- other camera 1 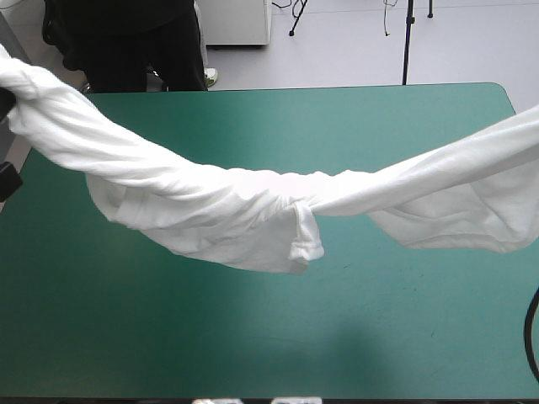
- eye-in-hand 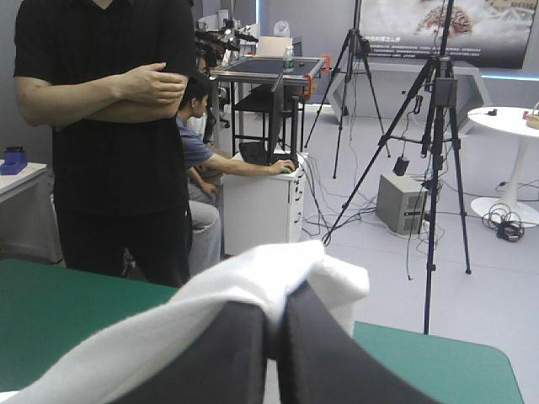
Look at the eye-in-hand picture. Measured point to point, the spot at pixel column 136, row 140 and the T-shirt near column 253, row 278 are 1.09 m apart.
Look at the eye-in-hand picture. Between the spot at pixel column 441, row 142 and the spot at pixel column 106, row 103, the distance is 1.32 m.
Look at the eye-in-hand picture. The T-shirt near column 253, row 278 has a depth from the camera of 0.10 m.
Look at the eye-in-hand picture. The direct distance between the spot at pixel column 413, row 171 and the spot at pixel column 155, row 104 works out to 2.82 m.
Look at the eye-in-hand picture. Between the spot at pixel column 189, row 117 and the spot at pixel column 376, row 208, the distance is 1.61 m.
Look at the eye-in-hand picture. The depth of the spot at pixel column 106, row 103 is 1.00 m.
